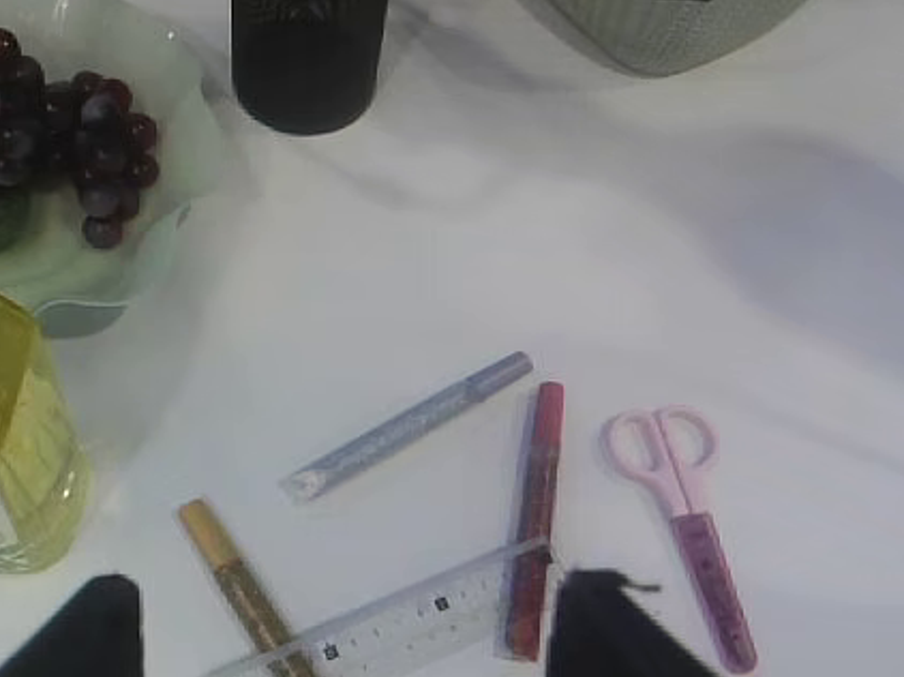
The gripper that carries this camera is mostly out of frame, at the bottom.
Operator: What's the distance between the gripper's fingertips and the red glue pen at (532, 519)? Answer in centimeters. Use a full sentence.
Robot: Measured from the fingertips, the red glue pen at (532, 519) is 35.2 centimeters away.
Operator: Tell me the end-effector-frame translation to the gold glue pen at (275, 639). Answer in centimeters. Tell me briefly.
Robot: Shift 2.5 centimeters left, 18.6 centimeters down and 26.0 centimeters forward.
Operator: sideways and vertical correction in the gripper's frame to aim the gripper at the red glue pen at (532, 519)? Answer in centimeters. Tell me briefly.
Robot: Shift 8.5 centimeters right and 15.5 centimeters down.
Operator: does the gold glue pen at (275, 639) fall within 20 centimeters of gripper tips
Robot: No.
